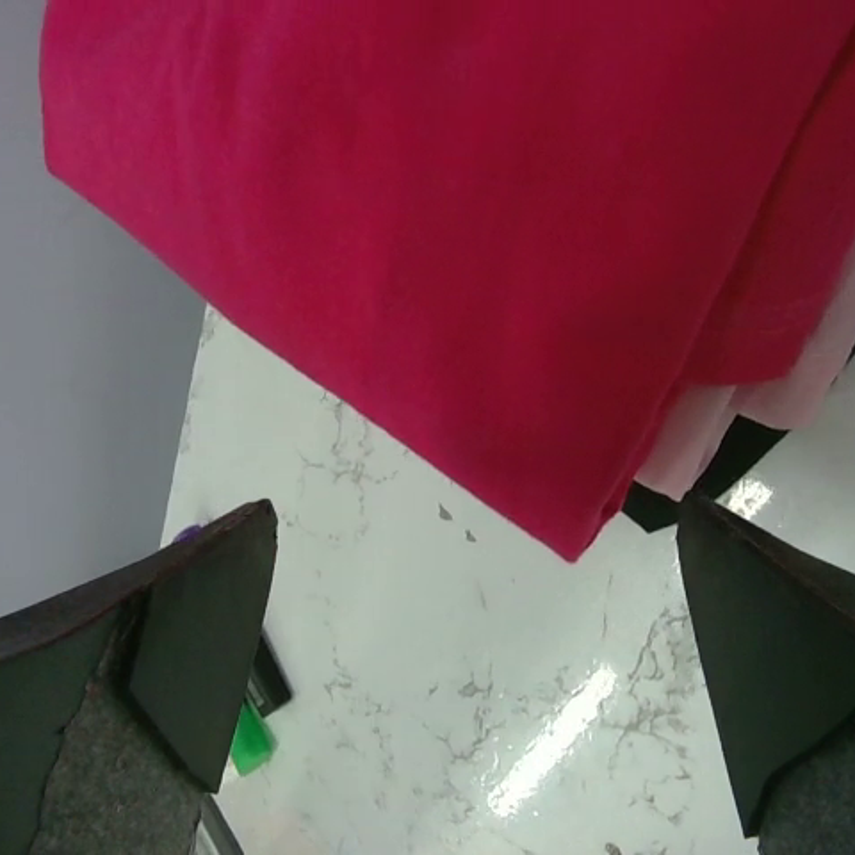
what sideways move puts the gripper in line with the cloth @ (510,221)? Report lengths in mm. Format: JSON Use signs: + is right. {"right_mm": 7}
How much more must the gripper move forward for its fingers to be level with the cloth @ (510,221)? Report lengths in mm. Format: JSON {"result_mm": 26}
